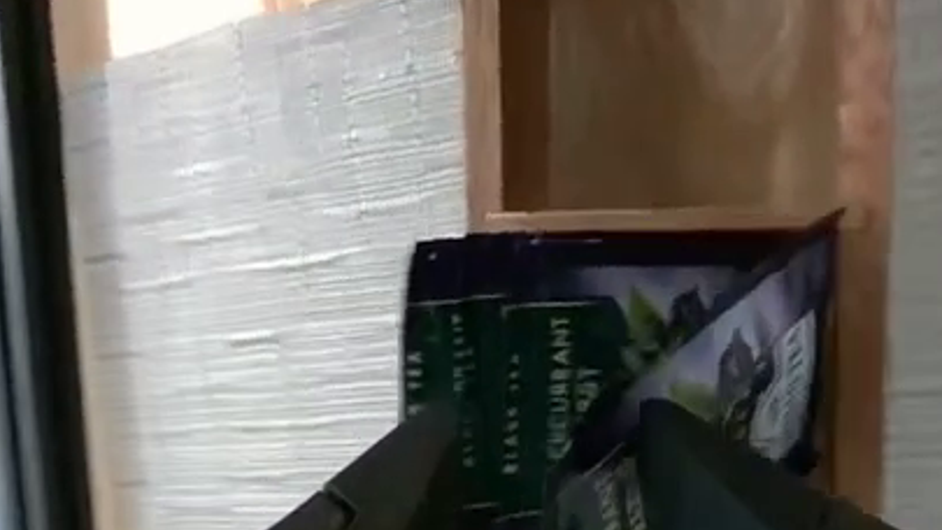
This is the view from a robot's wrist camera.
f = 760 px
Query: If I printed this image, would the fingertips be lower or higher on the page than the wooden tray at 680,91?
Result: lower
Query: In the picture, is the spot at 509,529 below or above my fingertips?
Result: below
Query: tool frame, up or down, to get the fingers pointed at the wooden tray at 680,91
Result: up
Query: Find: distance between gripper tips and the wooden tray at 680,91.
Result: ~10.4cm
